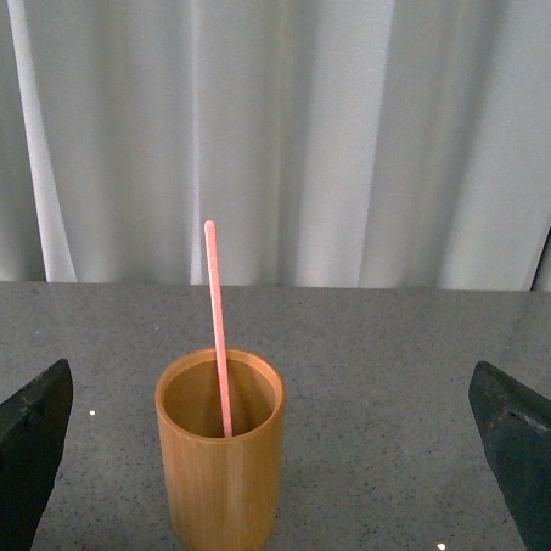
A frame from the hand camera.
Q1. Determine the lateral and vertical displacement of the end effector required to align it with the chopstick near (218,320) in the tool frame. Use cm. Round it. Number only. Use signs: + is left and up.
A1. (1, -13)

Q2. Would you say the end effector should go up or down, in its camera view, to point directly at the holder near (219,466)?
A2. down

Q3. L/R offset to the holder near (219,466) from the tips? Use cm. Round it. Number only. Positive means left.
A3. 1

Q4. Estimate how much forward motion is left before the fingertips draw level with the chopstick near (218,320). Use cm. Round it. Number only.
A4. 19

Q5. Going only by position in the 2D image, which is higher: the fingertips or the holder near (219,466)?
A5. the fingertips

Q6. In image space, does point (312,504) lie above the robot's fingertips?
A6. no

